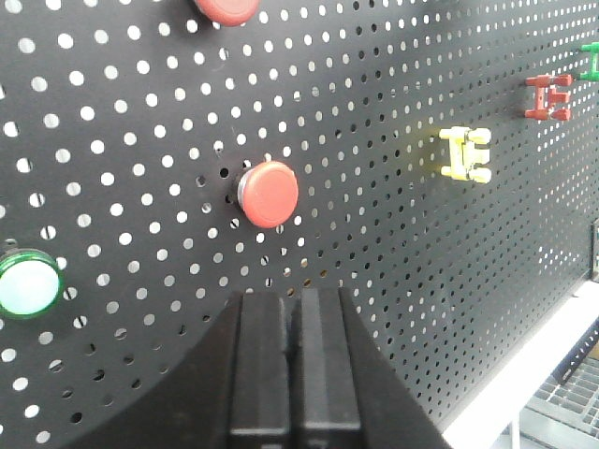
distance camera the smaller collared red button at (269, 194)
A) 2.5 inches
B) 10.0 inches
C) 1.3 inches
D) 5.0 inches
B) 10.0 inches
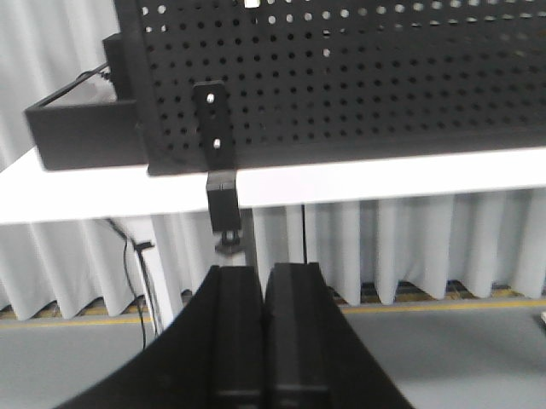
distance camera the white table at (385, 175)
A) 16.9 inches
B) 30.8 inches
A) 16.9 inches
